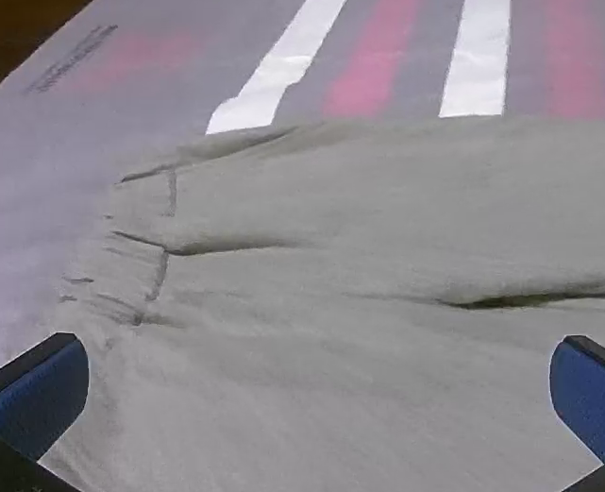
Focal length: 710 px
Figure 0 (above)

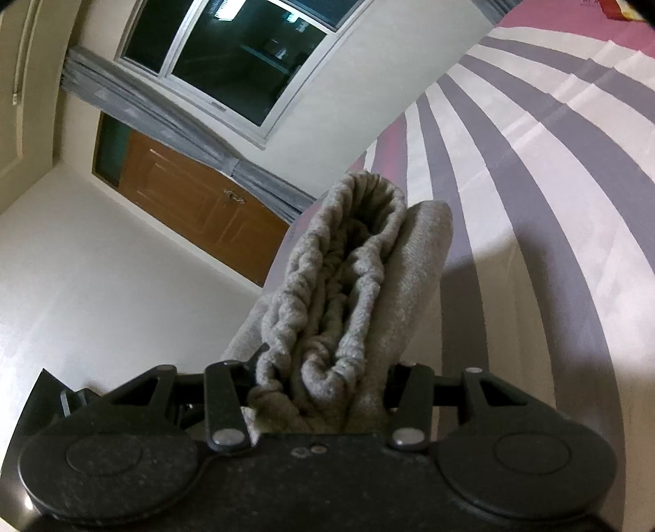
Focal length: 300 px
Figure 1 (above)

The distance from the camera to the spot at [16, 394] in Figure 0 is 0.105 m.
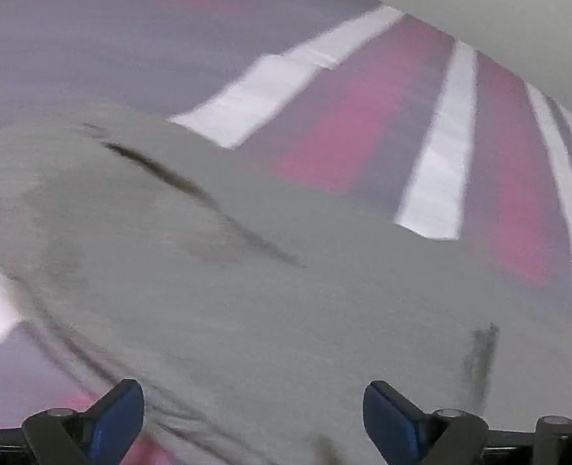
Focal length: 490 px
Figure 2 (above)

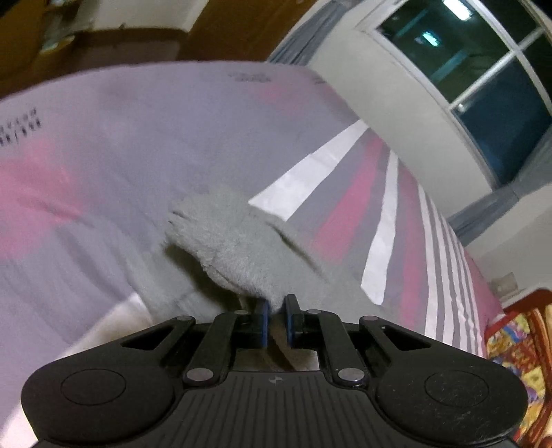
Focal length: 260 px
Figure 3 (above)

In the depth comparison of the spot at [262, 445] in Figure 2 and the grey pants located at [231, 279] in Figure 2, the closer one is the spot at [262, 445] in Figure 2.
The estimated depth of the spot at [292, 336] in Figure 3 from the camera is 0.101 m.
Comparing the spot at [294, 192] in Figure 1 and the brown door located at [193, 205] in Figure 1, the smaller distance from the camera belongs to the spot at [294, 192] in Figure 1.
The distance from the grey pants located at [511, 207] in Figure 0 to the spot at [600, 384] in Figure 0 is 0.390 m.
